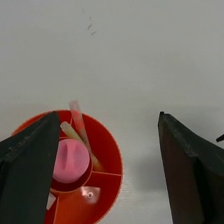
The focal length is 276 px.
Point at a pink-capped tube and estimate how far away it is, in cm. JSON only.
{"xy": [71, 160], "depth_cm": 27.1}
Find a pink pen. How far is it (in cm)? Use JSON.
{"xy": [77, 117], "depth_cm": 35.3}
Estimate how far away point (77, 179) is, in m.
0.300
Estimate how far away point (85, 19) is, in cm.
54.9
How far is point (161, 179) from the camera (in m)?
0.449
